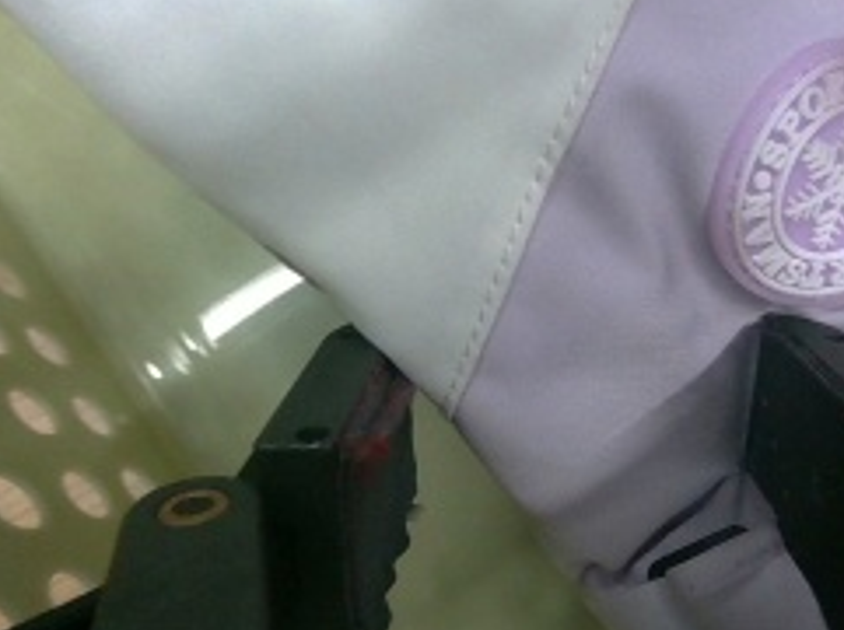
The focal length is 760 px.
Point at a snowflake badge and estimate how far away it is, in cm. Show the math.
Pixel: (828, 166)
Edges: (821, 43), (821, 302)
Size in the image = 302 - 43 = 259 px
Physical size: about 2.8 cm
Depth = focal length * physical size / size in the image = 760 * 2.8 / 259 = 8.2 cm
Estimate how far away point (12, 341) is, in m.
0.122
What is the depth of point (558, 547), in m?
0.094
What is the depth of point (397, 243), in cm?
7.4
